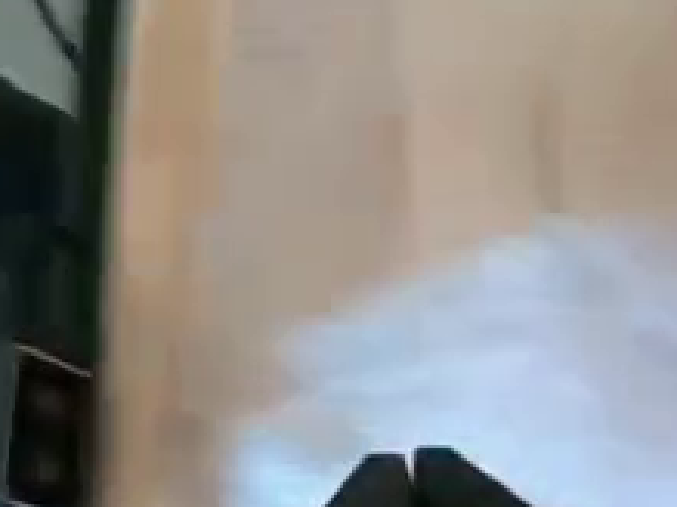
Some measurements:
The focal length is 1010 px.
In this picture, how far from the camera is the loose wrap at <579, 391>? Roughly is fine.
27 cm

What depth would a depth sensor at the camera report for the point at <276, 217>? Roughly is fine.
31 cm

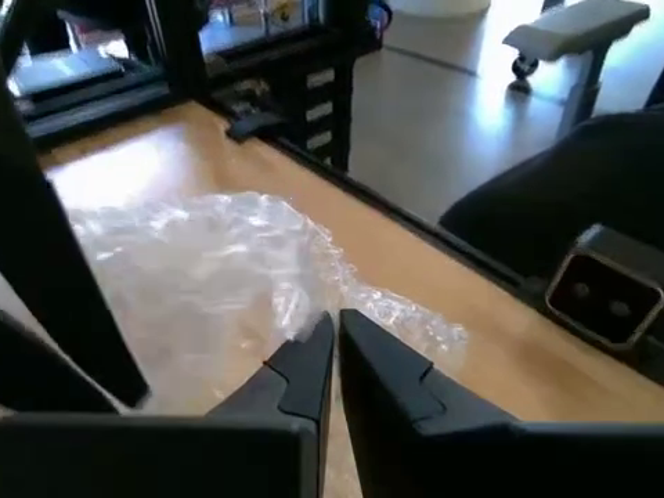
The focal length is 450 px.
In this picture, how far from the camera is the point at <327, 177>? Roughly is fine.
38 cm

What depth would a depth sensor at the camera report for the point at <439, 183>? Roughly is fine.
155 cm

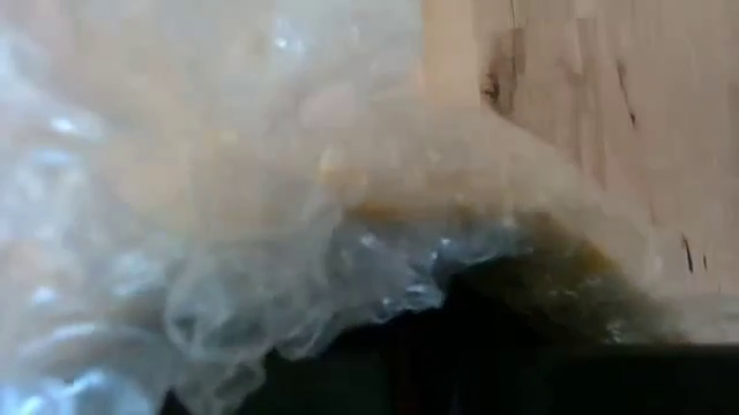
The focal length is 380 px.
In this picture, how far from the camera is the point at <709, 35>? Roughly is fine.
13 cm

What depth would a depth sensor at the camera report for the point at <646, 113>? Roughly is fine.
13 cm

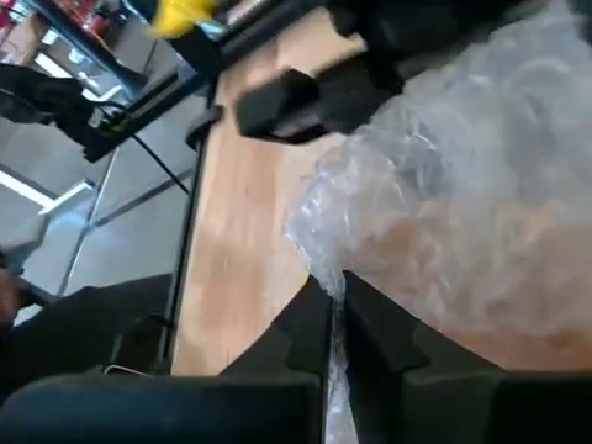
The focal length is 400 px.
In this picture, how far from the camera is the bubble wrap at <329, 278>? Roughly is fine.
9 cm

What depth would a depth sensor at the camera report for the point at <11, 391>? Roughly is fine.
57 cm

